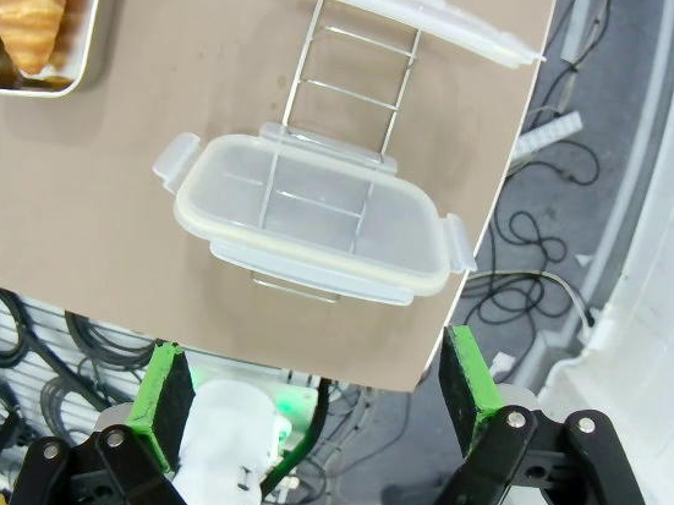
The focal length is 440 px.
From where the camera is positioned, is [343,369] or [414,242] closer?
[414,242]

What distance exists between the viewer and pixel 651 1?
3.580ft

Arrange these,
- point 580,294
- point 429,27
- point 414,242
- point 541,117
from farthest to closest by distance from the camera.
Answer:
1. point 580,294
2. point 541,117
3. point 414,242
4. point 429,27

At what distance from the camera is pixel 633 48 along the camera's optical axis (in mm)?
1154

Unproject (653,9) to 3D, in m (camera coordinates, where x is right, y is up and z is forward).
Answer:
(1.116, 0.844, 1.101)

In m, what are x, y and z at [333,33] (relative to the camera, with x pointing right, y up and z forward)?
(-0.002, 0.189, 0.354)

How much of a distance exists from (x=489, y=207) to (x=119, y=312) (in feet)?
1.304

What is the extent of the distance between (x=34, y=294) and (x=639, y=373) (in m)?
1.539

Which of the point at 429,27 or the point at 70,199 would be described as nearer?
the point at 429,27

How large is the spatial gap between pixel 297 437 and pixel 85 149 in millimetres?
517

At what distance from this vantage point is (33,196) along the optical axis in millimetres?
391

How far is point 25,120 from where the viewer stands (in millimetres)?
362

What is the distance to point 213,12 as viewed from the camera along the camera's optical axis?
1.122 ft

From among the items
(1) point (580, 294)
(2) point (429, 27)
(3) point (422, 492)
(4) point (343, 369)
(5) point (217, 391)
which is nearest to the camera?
(2) point (429, 27)

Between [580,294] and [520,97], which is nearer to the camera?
[520,97]

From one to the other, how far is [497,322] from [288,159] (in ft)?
4.412

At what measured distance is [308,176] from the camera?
0.338 metres

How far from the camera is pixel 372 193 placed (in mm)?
346

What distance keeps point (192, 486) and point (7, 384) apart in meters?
0.447

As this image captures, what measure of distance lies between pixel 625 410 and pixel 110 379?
1437 millimetres

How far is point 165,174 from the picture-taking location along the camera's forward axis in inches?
10.72

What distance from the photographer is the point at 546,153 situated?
128.9 cm

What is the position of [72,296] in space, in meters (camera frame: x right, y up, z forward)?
(-0.290, -0.049, 0.431)
